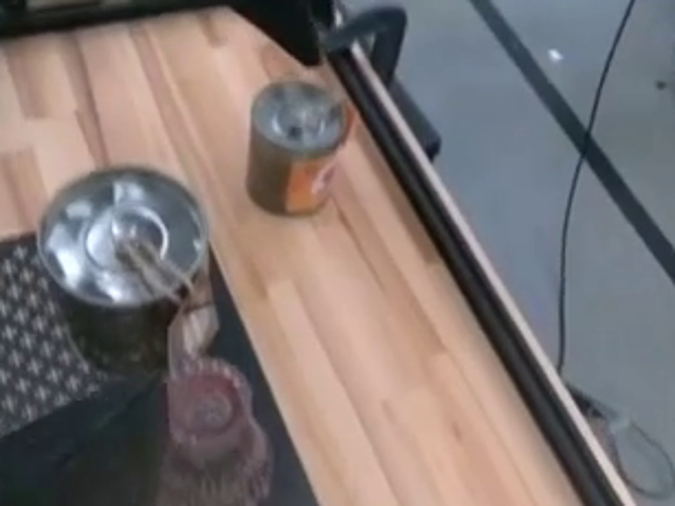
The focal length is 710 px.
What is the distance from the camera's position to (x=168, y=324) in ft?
1.100

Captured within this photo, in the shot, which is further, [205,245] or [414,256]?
[414,256]

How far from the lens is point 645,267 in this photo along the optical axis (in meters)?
1.793

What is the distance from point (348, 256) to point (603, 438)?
3.766ft

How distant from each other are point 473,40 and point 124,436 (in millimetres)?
2215

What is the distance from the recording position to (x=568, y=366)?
1607mm

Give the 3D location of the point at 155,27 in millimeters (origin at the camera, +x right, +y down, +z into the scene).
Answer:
(-182, -225, 723)

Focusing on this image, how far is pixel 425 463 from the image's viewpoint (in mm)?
526

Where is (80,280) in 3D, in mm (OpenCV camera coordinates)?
(-113, 12, 317)

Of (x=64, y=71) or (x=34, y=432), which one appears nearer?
(x=34, y=432)

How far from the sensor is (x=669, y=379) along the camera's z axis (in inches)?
64.06

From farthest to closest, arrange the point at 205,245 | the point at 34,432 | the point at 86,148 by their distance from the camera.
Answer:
the point at 86,148, the point at 205,245, the point at 34,432

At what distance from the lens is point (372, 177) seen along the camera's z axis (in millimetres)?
665

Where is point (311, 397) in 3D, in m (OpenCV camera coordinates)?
(-0.020, 0.110, 0.540)

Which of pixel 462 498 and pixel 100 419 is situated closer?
pixel 100 419

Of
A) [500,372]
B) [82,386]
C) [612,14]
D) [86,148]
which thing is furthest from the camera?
[612,14]

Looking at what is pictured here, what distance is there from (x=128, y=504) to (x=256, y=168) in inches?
20.41

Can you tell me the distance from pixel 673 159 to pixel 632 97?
0.244m

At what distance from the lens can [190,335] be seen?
33.2 cm

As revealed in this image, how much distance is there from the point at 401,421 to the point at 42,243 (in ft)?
1.029

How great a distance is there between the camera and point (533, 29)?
223.2cm

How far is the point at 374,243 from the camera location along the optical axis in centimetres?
62.6

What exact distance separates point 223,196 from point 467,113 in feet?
4.843
